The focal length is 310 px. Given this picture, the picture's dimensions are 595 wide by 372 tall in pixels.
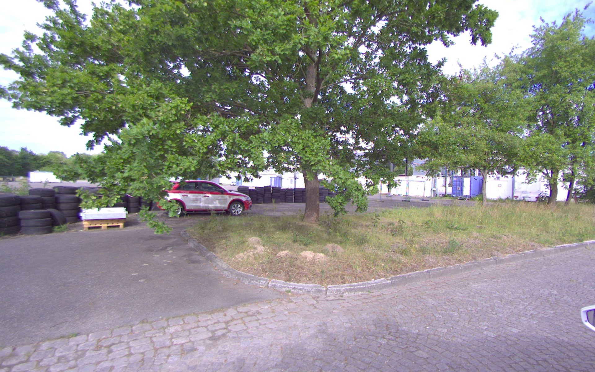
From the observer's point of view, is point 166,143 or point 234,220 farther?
point 234,220

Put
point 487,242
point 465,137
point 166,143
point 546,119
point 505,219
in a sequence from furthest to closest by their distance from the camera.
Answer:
point 546,119 > point 465,137 > point 505,219 > point 487,242 > point 166,143

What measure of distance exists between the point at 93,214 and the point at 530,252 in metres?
11.7

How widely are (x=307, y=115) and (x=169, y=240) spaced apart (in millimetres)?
4447

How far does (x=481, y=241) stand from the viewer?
742 cm

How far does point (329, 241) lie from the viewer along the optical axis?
6.61 m

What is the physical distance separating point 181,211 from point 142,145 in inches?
368

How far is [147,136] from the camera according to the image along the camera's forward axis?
4.31 m

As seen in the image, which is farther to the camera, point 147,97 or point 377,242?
point 377,242

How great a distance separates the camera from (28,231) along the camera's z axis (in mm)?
7900

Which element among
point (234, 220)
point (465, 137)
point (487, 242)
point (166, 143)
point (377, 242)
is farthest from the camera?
point (465, 137)

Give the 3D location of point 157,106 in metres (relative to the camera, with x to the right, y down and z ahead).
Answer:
(-1.96, -1.08, 4.20)

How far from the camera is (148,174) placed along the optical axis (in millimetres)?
3958

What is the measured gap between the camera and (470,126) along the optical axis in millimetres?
15686

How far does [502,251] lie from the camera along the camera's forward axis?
22.7ft

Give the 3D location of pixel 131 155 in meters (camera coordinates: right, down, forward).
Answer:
(-2.32, -0.44, 4.20)

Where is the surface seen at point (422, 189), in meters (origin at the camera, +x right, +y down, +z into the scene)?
(17.23, 0.21, 42.67)

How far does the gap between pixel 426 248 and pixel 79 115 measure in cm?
653

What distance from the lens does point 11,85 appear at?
4.04 metres

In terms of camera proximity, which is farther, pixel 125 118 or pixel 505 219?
pixel 505 219

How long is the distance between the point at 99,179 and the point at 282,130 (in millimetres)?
2895

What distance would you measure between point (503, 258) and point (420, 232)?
1.98 m

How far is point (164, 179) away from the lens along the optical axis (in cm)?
415
